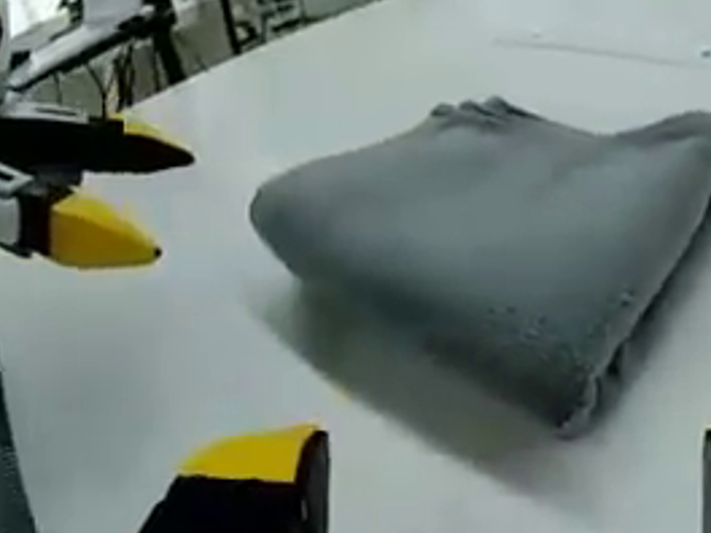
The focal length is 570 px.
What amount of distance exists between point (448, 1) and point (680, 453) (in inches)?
32.83

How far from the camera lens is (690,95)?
367 mm

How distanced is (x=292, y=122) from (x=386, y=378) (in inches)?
14.05

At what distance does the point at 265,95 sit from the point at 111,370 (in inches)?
16.73

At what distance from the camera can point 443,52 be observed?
1.992ft

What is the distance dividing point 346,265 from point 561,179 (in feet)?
0.332

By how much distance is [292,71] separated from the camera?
710mm

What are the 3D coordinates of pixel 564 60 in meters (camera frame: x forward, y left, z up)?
(0.489, -0.193, 0.195)

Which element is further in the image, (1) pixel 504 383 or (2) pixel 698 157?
(2) pixel 698 157

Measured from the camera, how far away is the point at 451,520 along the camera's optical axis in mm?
180

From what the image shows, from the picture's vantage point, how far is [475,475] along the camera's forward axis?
0.627 ft

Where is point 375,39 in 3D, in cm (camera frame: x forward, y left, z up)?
(73.5, -1.9, 30.6)

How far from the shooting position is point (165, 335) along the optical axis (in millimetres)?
317

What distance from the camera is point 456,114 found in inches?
12.74

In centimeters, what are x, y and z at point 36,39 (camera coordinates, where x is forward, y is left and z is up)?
(379.3, 265.5, 161.8)

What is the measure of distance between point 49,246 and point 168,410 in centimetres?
9.4

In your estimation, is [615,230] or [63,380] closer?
[615,230]

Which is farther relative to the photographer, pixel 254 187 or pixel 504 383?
pixel 254 187

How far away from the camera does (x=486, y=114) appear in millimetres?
316

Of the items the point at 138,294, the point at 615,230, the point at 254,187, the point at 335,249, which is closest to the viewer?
the point at 615,230

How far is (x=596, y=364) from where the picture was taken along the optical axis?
0.556 feet

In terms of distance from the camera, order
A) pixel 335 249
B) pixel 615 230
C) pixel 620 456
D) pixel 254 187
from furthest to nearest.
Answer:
pixel 254 187
pixel 335 249
pixel 615 230
pixel 620 456

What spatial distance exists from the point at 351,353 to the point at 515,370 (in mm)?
99
